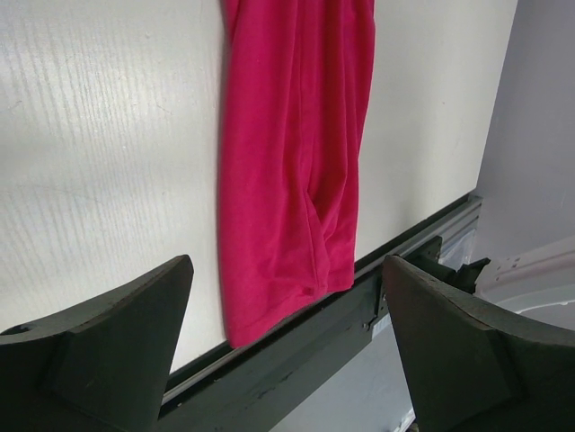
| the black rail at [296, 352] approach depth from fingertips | 0.063 meters |
